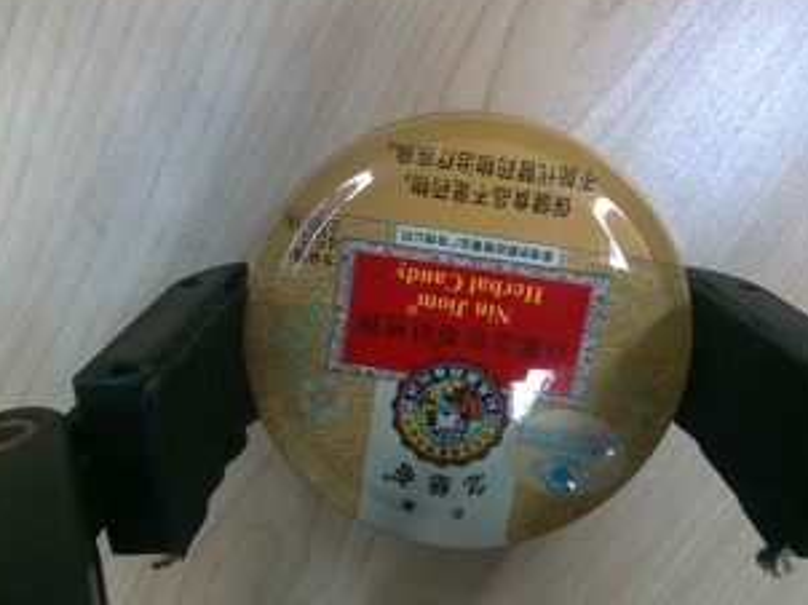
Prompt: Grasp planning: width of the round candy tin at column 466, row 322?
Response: 0.066 meters

